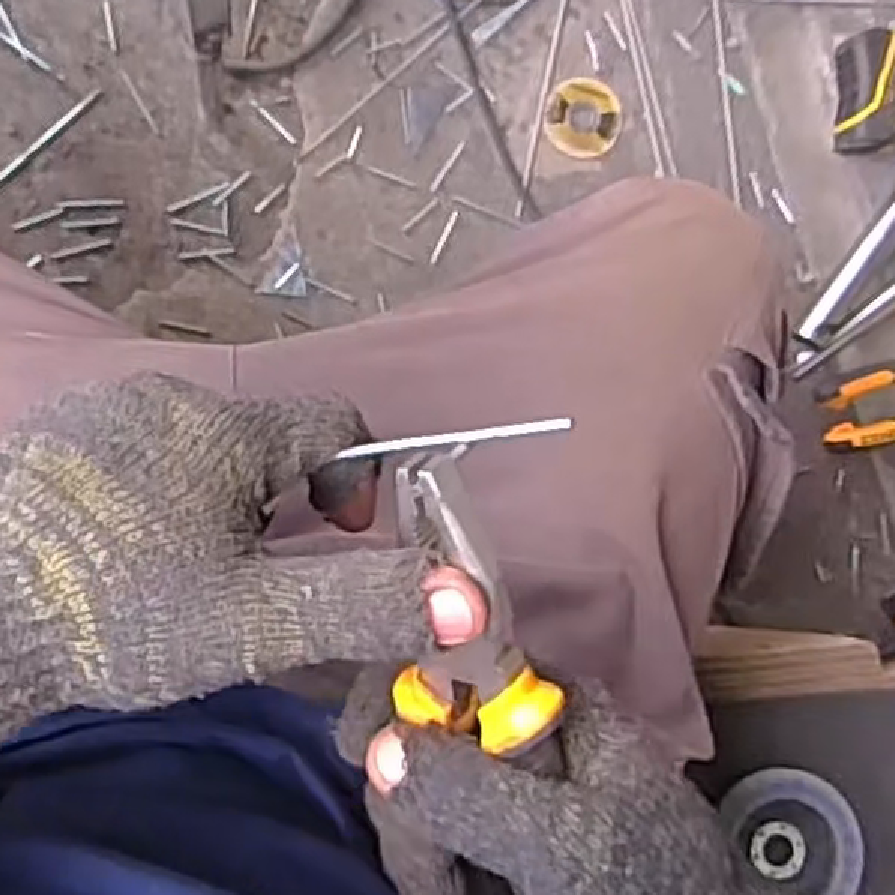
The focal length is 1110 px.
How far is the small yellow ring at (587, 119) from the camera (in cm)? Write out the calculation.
Opposite edges: (582, 76), (582, 162)
Actual size ≈ 6.8 cm
Size in the image = 162 - 76 = 86 px
Depth = focal length * actual size / size in the image = 1110 * 6.8 / 86 = 87.8 cm
